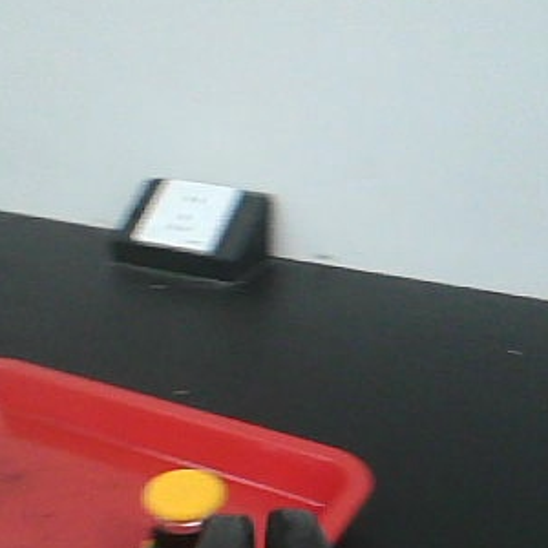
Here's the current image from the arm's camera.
[request] Is the round yellow-capped push-button switch more than 60 mm wide, edge to edge? Write 1 for yes and 0 for no.
[reply] 0
